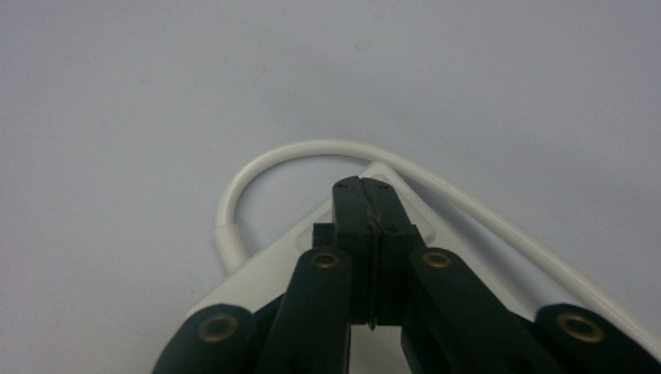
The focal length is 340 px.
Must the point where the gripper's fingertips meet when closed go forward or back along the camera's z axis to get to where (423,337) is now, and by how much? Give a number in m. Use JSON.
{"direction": "back", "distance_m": 0.047}

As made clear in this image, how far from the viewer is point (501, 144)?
0.470 feet

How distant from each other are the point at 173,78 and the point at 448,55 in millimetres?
134

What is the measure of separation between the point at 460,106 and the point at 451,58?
0.026 metres

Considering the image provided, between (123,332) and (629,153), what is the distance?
0.214 meters

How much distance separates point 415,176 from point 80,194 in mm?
147

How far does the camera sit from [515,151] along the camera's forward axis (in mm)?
142

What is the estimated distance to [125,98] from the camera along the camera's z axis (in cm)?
16.6

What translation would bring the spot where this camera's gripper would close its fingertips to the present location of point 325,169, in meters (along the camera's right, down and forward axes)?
(-0.011, -0.014, 0.032)

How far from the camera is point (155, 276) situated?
0.448 feet

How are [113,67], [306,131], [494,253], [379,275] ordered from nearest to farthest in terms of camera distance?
[379,275] → [494,253] → [306,131] → [113,67]

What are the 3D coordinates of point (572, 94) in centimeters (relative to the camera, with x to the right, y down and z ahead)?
(10.7, -4.1, 14.8)

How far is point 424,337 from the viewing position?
65 mm

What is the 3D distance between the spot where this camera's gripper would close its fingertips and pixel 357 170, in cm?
3.5

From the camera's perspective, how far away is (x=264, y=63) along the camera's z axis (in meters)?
0.167

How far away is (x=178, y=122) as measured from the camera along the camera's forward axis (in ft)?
0.523

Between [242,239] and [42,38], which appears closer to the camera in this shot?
[242,239]

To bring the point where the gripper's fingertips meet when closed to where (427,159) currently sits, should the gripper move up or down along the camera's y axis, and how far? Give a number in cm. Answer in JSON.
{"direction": "up", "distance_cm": 1.8}

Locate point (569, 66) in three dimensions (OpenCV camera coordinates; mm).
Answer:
(109, -55, 153)

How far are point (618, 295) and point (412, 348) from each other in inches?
3.99

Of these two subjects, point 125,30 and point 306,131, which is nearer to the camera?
point 306,131

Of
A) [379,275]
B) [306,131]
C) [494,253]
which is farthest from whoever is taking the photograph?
[306,131]

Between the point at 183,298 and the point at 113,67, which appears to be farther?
the point at 113,67

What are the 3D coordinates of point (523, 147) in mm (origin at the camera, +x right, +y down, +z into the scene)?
(81, -17, 142)

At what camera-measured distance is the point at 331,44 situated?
167 mm

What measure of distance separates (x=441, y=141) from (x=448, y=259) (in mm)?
87

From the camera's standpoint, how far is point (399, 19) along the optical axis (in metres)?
0.169
